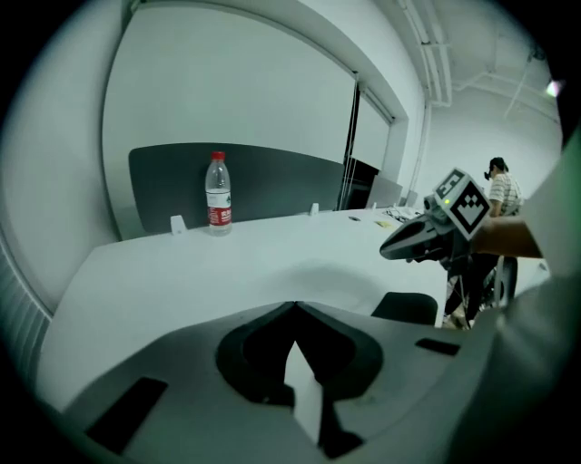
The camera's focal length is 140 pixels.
what depth is the spot at pixel (367, 227) at
A) 95.1 centimetres B) 60.2 centimetres
B
Could you estimate how far the spot at pixel (315, 254) is from the camera?
A) 69.3 centimetres B) 132.9 centimetres C) 36.2 centimetres D) 18.9 centimetres
C
Please tell me the depth of the spot at pixel (369, 163) as seen from the camera.
A) 65.4 centimetres B) 116.6 centimetres C) 36.7 centimetres
B
Which is the more faraway one, the spot at pixel (254, 154) or the spot at pixel (369, 224)?
A) the spot at pixel (369, 224) B) the spot at pixel (254, 154)
A
Determine whether the spot at pixel (361, 125) or the spot at pixel (266, 169) is closer to the camera.
A) the spot at pixel (361, 125) B) the spot at pixel (266, 169)
B
I'd like to know the distance between the spot at pixel (369, 163) and the spot at pixel (266, 169).
A) 122.2 centimetres B) 233.7 centimetres
A
how far the spot at pixel (369, 224) from the spot at pixel (361, 125)
A) 42.0 centimetres B) 19.3 centimetres C) 91.1 centimetres
C
